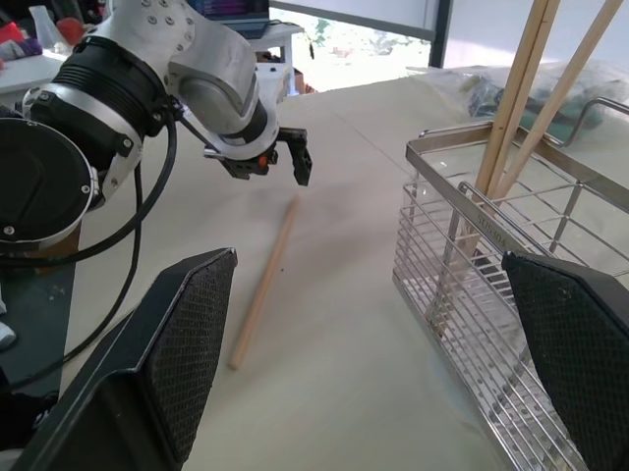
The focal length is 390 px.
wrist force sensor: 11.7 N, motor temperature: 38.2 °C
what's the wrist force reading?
11.7 N
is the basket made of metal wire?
yes, it is
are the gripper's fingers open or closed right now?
open
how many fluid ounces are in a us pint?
there are 16 us fluid ounces in a us pint.
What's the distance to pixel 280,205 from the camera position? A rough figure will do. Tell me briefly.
Pixel 280,205 has a depth from the camera of 0.45 m.
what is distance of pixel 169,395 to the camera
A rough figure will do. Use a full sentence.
In this image, the depth of pixel 169,395 is roughly 0.06 m.
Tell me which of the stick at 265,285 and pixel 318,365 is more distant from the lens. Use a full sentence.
Looking at the stick at 265,285 and pixel 318,365, the one further back is the stick at 265,285.
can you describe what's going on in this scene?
a gripper with two black textured fingers is looking down at a light-coloured table with a wooden rod lying on it. on the right there's a metal wire basket with more wooden rods standing in it, and a silver and black robot arm reaches in from the upper left. some clutter and a bright window are in the background.
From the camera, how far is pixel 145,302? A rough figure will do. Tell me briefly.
The range from the camera to pixel 145,302 is 0.07 m.
